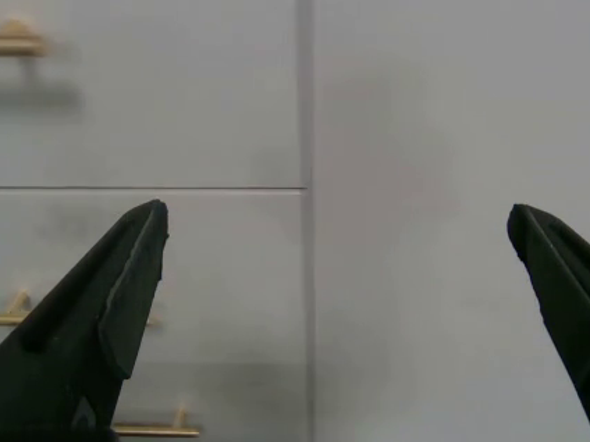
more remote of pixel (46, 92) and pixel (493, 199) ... pixel (493, 199)
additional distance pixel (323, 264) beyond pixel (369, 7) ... 14.3 centimetres
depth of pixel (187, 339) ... 44.7 centimetres
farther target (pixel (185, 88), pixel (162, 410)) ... pixel (162, 410)
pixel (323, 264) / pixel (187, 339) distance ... 17.4 centimetres
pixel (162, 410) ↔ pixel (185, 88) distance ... 46.0 centimetres
